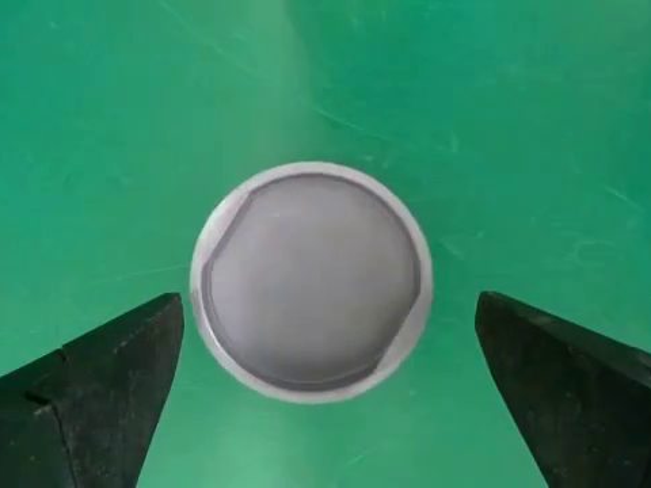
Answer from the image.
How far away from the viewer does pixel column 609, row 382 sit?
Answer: 7.1 centimeters
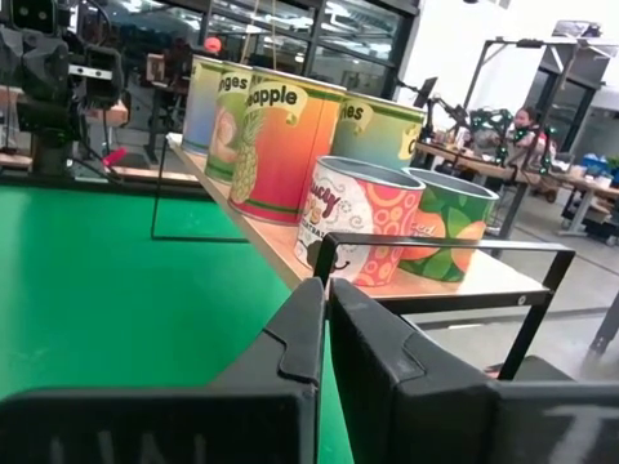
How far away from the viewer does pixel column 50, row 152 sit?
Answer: 65.6 centimeters
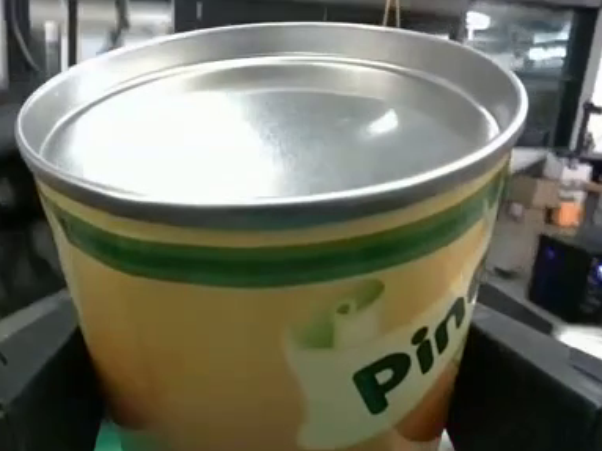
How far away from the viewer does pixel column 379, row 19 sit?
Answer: 446.2 centimeters
